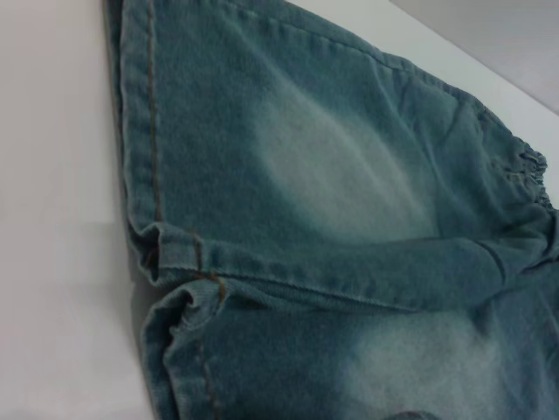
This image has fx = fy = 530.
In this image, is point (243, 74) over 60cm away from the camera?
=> No
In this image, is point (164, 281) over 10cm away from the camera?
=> Yes
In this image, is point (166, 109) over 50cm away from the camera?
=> No
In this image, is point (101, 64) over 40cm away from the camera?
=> No
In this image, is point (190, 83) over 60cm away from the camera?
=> No
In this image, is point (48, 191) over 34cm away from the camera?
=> No
